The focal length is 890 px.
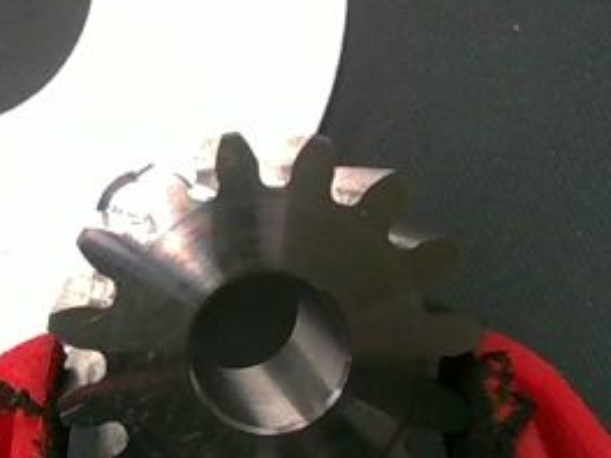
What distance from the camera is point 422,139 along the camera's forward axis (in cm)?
16.6

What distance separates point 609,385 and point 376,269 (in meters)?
0.10

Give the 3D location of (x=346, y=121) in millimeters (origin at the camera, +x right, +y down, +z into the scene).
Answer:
(7, -20, 164)

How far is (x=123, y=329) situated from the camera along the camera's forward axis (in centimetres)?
8.3

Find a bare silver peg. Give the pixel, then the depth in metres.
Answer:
(126, 200), 0.086 metres

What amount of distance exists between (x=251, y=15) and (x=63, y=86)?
0.116ft

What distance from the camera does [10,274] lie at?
0.15m

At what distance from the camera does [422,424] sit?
8.9 cm

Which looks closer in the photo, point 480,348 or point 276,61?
point 480,348

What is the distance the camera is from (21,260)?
0.498 ft

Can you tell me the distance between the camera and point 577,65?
16.9cm

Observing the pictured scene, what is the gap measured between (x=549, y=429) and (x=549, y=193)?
9.2 cm

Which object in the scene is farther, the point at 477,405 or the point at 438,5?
the point at 438,5

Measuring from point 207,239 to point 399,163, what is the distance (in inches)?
3.43

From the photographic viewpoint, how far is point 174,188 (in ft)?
0.28

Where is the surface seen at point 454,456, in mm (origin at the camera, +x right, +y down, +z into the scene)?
(14, 22, 93)

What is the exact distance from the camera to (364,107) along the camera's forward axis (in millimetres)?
164

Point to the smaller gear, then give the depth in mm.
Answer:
(264,350), 93 mm

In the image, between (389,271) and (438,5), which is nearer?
(389,271)
